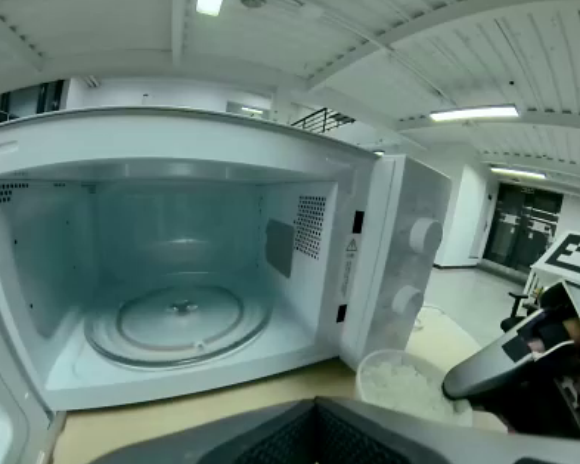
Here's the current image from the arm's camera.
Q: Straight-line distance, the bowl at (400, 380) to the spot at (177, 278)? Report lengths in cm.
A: 38.0 cm
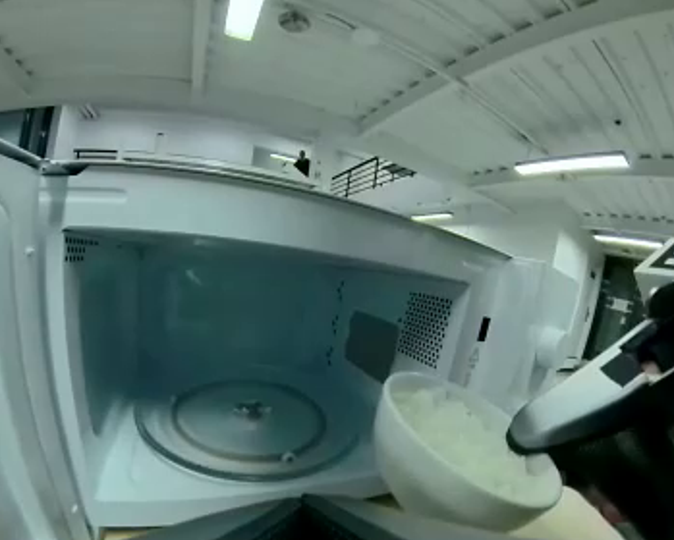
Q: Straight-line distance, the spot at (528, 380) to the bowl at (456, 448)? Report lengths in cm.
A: 16.2 cm
